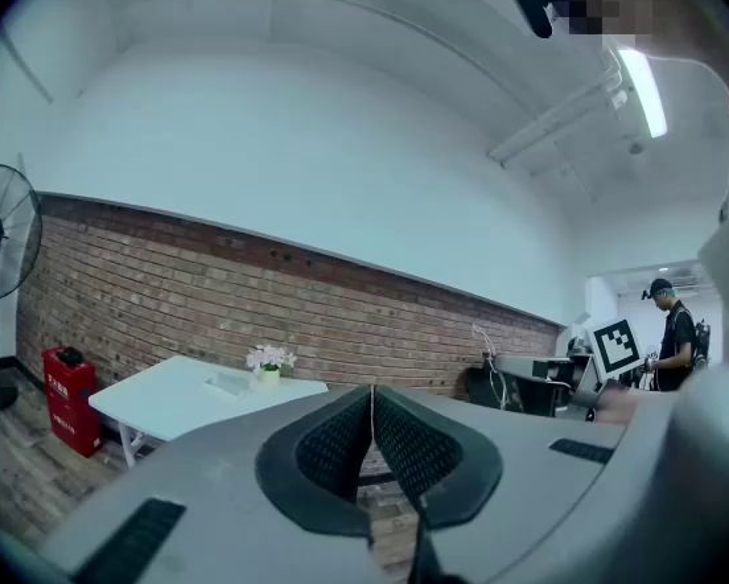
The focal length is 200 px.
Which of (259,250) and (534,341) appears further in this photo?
(534,341)

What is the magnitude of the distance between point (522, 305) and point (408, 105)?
6.096ft

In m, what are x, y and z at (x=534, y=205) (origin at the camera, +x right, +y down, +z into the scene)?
(1.839, -0.934, 1.665)

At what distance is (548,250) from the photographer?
171.6 centimetres

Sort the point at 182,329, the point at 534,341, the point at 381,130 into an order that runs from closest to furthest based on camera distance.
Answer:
the point at 182,329 < the point at 381,130 < the point at 534,341

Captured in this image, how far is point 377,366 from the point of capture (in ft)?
3.64

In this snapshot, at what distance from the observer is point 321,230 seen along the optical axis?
0.92m

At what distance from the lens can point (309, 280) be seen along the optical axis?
102.0cm

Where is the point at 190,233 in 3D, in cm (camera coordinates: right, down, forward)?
(-89.6, -30.0, 81.6)

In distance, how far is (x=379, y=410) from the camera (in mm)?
99

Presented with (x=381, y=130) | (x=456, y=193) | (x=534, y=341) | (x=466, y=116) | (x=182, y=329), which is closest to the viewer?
(x=182, y=329)

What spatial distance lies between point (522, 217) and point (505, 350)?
126.5 cm

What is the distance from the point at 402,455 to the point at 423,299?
121.9 cm

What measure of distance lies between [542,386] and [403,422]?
0.835ft

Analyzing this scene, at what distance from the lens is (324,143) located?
0.93m

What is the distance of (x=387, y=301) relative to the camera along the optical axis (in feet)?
3.80

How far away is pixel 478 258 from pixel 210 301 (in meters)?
1.63

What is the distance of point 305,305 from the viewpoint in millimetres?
1004

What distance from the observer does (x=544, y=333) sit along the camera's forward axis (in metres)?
1.82

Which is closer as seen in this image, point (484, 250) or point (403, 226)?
point (403, 226)

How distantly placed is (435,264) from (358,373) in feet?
2.51

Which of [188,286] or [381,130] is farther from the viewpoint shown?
[381,130]

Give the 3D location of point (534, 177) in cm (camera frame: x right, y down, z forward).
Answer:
(203.2, -136.5, 174.8)
